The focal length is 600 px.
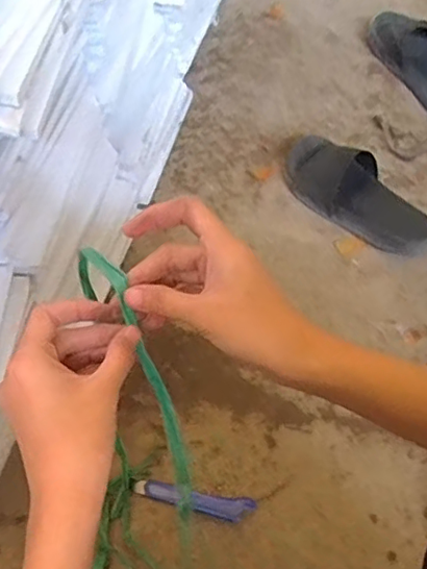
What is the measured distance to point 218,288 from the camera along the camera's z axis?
32.6cm

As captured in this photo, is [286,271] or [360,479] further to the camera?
[286,271]

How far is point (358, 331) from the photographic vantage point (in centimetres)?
82.4

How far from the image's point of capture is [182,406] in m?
0.758

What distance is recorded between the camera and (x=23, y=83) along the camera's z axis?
0.529 meters

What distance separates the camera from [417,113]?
108.5 centimetres

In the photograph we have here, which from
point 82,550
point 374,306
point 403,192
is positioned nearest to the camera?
point 82,550

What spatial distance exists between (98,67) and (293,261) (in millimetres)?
368

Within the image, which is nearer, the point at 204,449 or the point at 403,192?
the point at 204,449

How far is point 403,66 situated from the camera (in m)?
1.148

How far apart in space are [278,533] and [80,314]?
0.432 m

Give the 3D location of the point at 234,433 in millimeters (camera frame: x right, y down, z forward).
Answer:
(27, 190, 732)

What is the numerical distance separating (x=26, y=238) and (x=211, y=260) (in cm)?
38.7

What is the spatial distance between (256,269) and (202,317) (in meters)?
0.039

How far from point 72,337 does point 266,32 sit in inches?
40.34

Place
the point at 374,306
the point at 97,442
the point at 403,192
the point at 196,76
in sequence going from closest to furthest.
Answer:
the point at 97,442, the point at 374,306, the point at 403,192, the point at 196,76

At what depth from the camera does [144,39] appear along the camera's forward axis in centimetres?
96.6

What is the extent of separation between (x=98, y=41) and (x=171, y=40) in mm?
278

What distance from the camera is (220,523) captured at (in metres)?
0.656

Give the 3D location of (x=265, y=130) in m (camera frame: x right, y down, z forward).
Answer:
(0.087, -0.252, 1.080)

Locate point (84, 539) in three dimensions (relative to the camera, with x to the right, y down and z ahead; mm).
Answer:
(-62, 123, 270)

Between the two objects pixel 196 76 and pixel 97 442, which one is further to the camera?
pixel 196 76

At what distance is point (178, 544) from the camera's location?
0.641m
